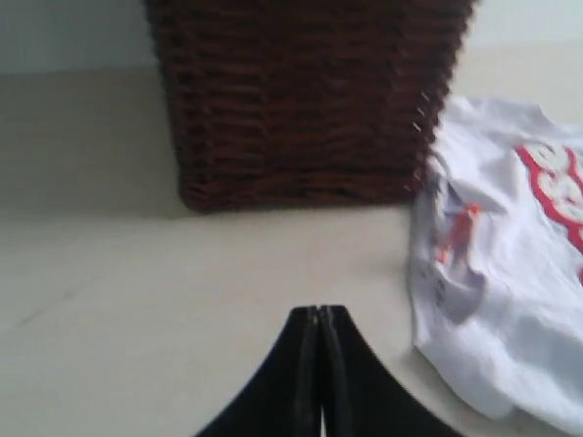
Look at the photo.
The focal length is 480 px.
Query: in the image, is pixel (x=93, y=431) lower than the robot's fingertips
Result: yes
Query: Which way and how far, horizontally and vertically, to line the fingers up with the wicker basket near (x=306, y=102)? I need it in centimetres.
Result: 0.6cm to the left and 2.3cm up
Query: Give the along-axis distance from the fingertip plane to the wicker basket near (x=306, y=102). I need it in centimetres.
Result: 26.5cm
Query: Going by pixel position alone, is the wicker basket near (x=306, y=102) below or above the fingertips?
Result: above
